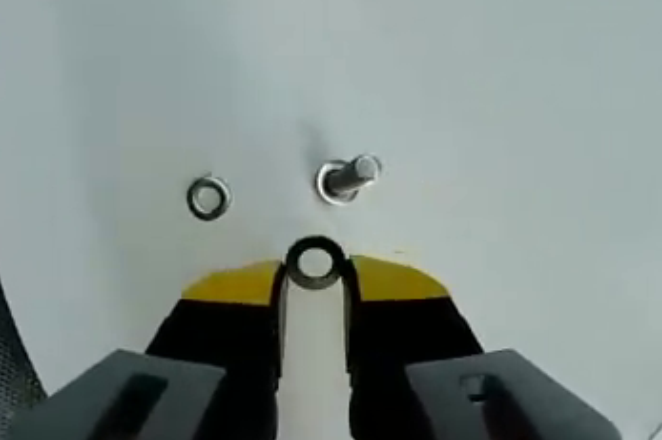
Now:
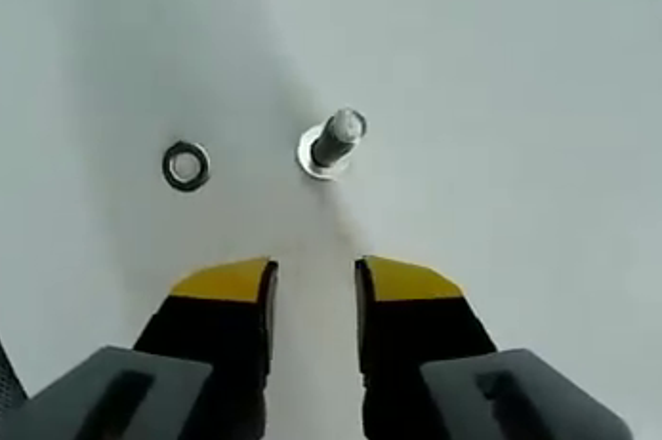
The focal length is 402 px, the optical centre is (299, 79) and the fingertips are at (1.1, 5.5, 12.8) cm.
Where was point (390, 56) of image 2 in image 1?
[398, 99]
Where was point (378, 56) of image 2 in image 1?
[388, 99]
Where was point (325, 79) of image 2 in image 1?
[338, 118]
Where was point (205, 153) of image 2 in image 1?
[224, 187]
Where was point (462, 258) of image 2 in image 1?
[458, 274]
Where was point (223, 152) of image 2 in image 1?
[242, 185]
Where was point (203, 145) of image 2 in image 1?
[223, 181]
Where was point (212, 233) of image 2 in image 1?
[231, 254]
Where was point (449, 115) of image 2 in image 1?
[452, 150]
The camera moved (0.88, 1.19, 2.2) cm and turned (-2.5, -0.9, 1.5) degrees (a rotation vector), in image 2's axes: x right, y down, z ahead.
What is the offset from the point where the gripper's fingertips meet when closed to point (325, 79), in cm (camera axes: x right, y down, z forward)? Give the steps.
Match in image 1: (338, 118)
Lens distortion: too large to triangulate
Depth ≈ 16.3 cm
Right of the camera = (x - centre x) * depth / focal length = (325 - 299) * 16.3 / 402 = 1.1 cm
Down from the camera = (y - centre y) * depth / focal length = (79 - 79) * 16.3 / 402 = 0.0 cm
From the fingertips = (right, down, depth) - fingertips = (1.1, 0.0, 16.3) - (1.1, 5.5, 12.8) = (0.0, -5.5, 3.5) cm
If I closed now, would that point be between the fingertips? no
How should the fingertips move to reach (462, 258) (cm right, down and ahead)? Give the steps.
Match in image 1: (458, 274)
Lens distortion: too large to triangulate
Depth ≈ 14.3 cm
Right of the camera ≈ 6.7 cm
Down from the camera ≈ 7.3 cm
From the fingertips = (right, down, depth) - fingertips = (6.7, 7.3, 14.3) - (1.1, 5.5, 12.8) = (5.6, 1.8, 1.5) cm
If I closed now, would that point be between the fingertips? no
